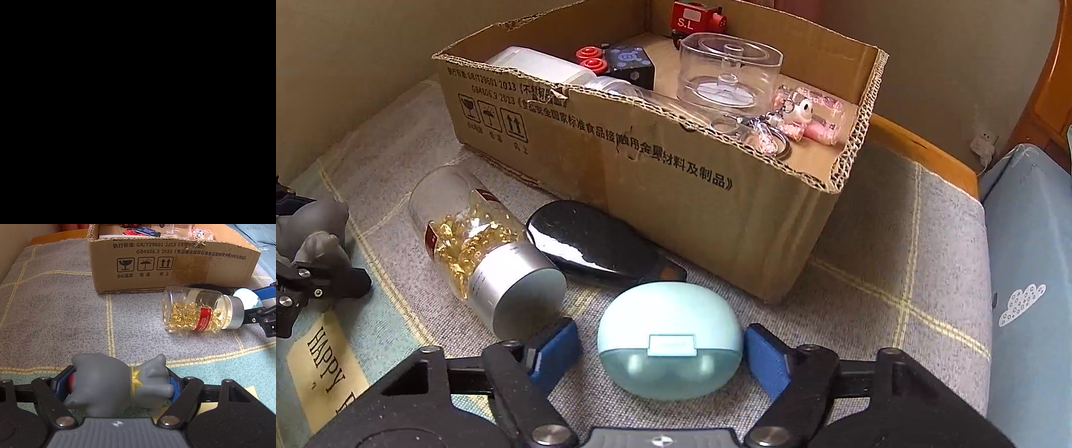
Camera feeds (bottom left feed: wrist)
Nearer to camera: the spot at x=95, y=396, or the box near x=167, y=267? The spot at x=95, y=396 is in front.
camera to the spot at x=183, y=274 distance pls 21.7 centimetres.
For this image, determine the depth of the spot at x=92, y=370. Its depth is about 11.2 centimetres.
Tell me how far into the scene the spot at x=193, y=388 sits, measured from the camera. 9.0 centimetres or so.
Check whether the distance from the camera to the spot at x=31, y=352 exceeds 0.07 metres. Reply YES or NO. YES
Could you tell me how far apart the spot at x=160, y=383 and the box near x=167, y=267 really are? Approximately 14.7 centimetres.
